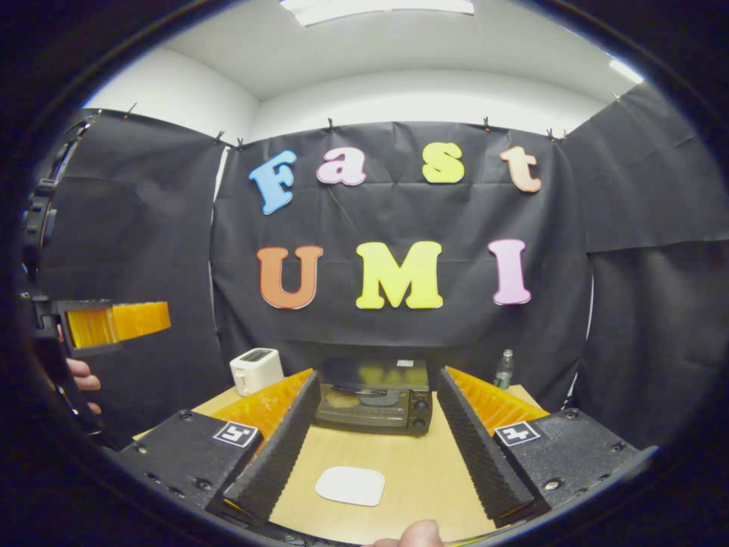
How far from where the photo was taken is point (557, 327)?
77.4cm

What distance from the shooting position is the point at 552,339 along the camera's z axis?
77.6 cm

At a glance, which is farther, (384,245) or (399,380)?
(384,245)

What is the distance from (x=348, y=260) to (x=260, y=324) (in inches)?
19.97

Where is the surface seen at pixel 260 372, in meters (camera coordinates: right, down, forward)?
(-0.379, 0.397, 0.745)

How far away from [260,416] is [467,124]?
4.756ft

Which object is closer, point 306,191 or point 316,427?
point 316,427

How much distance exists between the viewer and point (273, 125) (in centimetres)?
129.7

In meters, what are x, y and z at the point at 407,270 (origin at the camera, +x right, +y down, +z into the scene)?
(0.174, -0.013, 0.975)

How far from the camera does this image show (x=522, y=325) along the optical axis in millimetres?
829

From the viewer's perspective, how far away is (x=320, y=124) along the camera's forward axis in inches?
45.76

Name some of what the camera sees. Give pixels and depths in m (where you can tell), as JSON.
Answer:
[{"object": "green-labelled bottle", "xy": [503, 368], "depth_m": 0.656}, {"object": "white toaster", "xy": [256, 370], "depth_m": 0.727}, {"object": "white flat plate", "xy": [350, 485]}, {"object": "black electric oven", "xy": [373, 395], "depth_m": 0.554}]

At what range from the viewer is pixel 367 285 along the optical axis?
1.00 meters

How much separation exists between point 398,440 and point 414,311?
1.871 ft

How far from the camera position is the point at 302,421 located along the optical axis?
0.10 m

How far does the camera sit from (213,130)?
954mm

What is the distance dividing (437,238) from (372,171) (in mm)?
454
